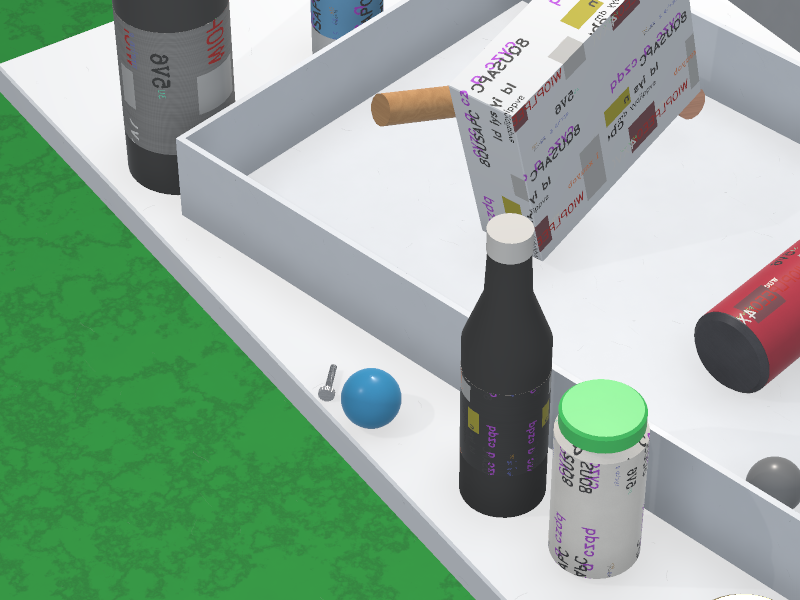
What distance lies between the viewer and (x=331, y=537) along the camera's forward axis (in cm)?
292.5

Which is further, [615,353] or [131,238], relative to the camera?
[131,238]

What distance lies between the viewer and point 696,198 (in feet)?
6.410

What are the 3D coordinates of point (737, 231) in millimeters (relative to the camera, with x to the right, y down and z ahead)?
(259, -53, 1924)

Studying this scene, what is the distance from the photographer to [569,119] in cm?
181.0

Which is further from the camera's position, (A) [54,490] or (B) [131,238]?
(B) [131,238]

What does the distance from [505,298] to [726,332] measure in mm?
234

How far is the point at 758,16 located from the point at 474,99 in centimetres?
157.8

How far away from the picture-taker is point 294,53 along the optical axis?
2.106 metres

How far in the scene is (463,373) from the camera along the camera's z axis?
1.642 meters

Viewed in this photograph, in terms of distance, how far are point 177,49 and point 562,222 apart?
31.5cm

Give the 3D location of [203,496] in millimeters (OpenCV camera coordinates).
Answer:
(-233, 233, 2976)

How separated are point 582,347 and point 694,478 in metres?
0.202

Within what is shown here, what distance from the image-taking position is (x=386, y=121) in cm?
184.7

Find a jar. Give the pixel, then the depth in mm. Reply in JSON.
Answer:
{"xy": [598, 479], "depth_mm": 1591}

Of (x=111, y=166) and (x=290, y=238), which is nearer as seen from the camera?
(x=290, y=238)

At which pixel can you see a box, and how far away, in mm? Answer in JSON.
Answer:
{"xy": [570, 105], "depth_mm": 1802}

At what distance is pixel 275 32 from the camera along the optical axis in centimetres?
212.9

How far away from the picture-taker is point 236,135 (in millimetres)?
1944
